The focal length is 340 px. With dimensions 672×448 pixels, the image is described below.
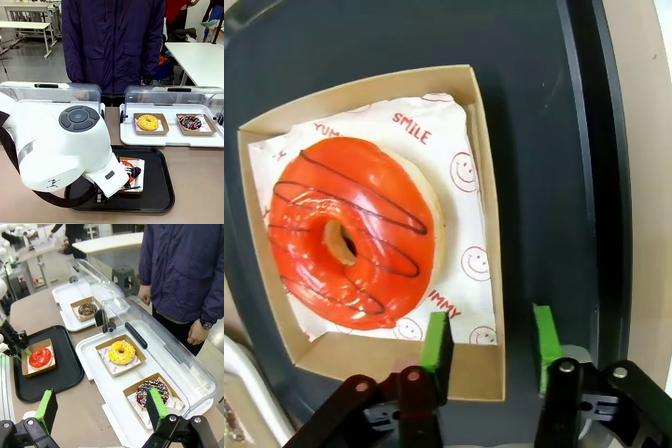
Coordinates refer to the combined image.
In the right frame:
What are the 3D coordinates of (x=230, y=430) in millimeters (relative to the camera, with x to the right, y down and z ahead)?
(-249, 230, 272)

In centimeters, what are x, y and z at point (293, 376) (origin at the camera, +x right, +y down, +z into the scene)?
(-13.0, 12.6, 24.2)

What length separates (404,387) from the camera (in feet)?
0.303

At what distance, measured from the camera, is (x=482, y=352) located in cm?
16.8

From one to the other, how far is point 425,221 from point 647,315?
0.385 feet

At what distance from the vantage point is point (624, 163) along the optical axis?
12.3 cm

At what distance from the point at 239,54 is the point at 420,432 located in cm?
24.7

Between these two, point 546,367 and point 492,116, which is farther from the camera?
point 492,116

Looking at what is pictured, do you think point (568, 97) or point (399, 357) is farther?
point (399, 357)

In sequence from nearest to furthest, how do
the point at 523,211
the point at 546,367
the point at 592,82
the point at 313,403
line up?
the point at 546,367 < the point at 592,82 < the point at 523,211 < the point at 313,403

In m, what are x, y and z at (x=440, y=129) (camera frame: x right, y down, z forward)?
(-0.003, -0.038, 0.133)

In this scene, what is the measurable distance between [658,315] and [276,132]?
21.5 centimetres

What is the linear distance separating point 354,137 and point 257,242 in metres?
0.079

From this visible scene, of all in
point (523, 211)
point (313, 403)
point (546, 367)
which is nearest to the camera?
point (546, 367)

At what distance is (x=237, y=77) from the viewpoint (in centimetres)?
18.9

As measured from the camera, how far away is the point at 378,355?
17.0cm

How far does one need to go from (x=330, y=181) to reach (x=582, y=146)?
0.107 m

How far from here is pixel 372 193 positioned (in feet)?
0.422

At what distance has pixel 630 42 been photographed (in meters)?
0.116

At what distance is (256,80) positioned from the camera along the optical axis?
184mm

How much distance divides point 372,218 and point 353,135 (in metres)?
0.041

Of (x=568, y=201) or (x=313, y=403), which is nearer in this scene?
(x=568, y=201)

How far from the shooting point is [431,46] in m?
0.147
